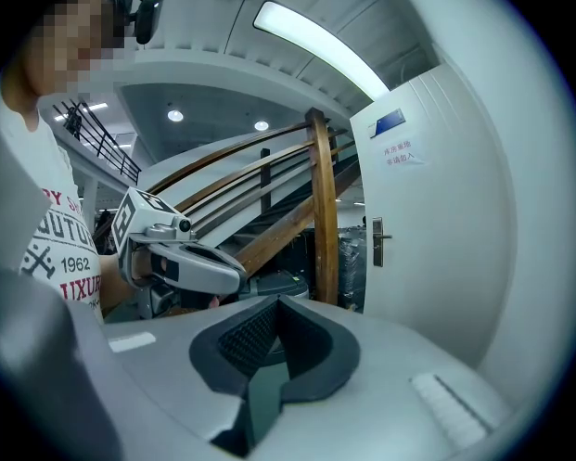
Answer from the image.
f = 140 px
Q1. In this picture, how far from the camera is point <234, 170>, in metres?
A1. It's roughly 2.270 metres from the lens.

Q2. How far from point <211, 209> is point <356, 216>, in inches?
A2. It's about 140.1 inches.

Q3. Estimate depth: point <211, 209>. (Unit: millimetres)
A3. Close to 2048 millimetres.

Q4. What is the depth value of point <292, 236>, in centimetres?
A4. Maybe 119.1 centimetres.

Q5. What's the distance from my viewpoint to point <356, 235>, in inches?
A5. Around 62.7 inches.

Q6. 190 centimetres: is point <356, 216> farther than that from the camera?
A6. yes

